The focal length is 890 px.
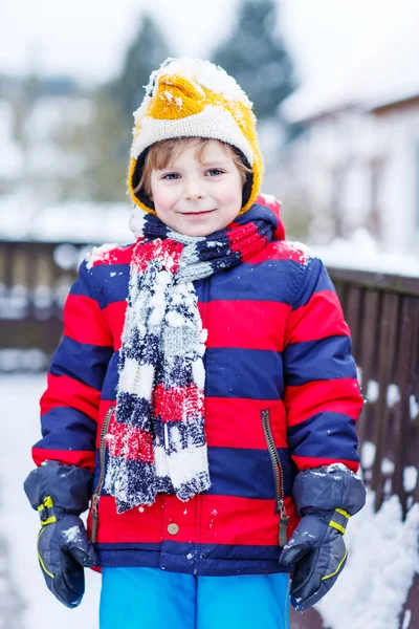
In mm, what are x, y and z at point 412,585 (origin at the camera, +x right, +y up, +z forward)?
(565, -755, 2480)

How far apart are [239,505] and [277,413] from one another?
0.23 m

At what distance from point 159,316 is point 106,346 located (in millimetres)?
240

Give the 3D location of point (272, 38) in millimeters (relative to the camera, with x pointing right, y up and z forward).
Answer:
(2885, 12564, 40469)

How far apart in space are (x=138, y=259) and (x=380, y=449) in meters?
1.22

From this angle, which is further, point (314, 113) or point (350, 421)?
point (314, 113)

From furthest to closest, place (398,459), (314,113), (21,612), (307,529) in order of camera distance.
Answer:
(314,113)
(21,612)
(398,459)
(307,529)

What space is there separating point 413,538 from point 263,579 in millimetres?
683

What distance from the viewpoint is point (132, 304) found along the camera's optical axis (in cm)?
212

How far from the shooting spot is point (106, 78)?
42.2 metres

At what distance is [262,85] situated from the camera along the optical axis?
1571 inches

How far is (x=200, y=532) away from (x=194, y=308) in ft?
1.66

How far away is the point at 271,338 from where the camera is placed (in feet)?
6.81

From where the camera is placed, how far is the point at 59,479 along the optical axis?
6.98ft

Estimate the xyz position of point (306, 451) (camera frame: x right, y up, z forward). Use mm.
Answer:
(221, -311, 2023)

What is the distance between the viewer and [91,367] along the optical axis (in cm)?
221

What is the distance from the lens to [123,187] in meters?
39.3

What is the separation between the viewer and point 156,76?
223 cm

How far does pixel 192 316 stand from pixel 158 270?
140 millimetres

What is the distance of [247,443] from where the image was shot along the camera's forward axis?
2.02m

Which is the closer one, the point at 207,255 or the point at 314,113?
the point at 207,255

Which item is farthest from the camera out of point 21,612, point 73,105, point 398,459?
point 73,105

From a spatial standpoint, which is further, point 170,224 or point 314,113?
point 314,113
